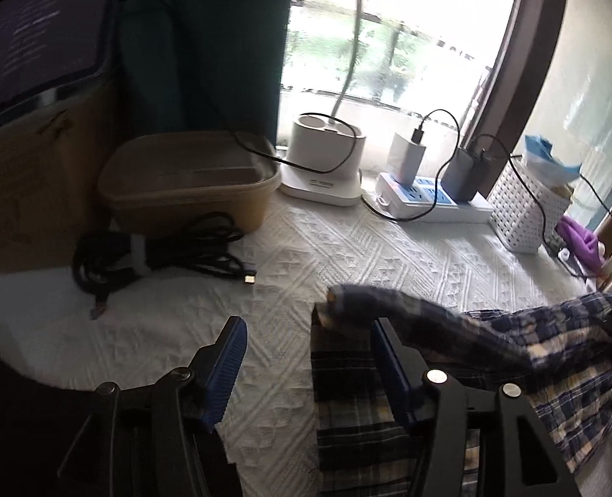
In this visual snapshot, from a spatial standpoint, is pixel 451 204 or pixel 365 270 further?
pixel 451 204

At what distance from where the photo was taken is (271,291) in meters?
0.205

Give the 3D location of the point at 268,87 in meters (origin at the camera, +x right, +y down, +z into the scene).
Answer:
(-0.037, -0.158, 0.226)

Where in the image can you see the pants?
(463,351)

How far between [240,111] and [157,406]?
0.263m

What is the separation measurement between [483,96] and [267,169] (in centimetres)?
38.9

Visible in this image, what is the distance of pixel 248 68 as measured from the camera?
0.207m

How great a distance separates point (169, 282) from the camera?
0.190 m

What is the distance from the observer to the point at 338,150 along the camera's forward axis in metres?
0.296

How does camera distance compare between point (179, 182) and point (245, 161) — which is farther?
point (245, 161)

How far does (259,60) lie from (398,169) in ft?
0.685

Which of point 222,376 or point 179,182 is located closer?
point 222,376

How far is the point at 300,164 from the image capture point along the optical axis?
31.5cm

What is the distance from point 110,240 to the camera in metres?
0.165

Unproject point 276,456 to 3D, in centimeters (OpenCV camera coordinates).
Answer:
(-1.8, 12.3, 12.3)

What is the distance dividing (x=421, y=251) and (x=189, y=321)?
237 millimetres

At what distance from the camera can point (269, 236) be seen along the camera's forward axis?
0.816ft

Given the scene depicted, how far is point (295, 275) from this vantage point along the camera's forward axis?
0.223m
